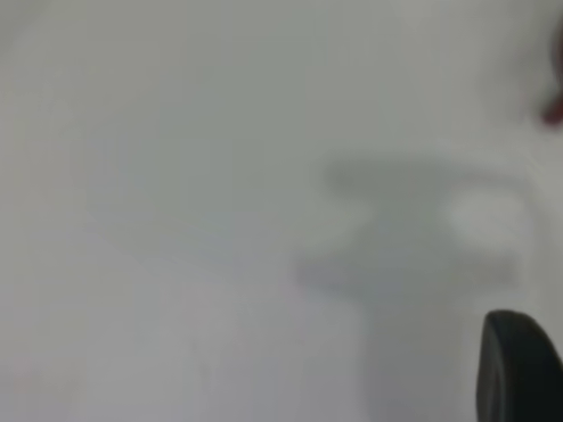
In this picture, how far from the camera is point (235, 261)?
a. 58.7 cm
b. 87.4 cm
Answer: a. 58.7 cm
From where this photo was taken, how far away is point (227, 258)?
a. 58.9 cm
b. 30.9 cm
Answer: a. 58.9 cm
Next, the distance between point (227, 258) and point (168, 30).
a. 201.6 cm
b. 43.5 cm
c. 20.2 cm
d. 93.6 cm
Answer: c. 20.2 cm
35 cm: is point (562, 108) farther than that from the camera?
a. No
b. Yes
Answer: b. Yes
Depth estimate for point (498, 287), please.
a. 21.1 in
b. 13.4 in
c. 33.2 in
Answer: a. 21.1 in
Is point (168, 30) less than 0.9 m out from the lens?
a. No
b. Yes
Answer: b. Yes
